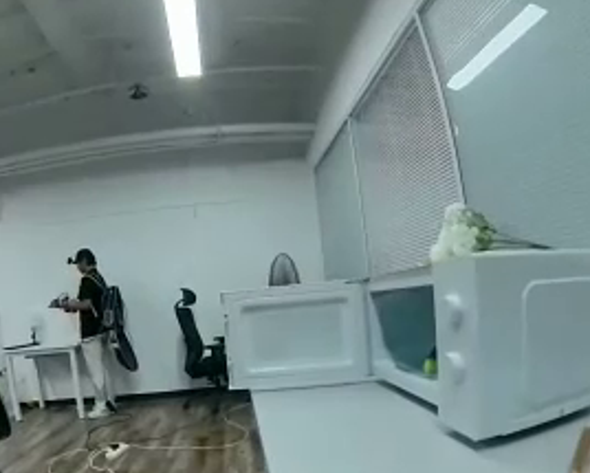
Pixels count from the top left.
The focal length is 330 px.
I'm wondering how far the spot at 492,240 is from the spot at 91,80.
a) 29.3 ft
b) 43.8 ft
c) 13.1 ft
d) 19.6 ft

c

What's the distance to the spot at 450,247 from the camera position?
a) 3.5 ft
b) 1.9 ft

b

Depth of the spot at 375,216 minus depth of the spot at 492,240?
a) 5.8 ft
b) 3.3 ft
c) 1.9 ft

a

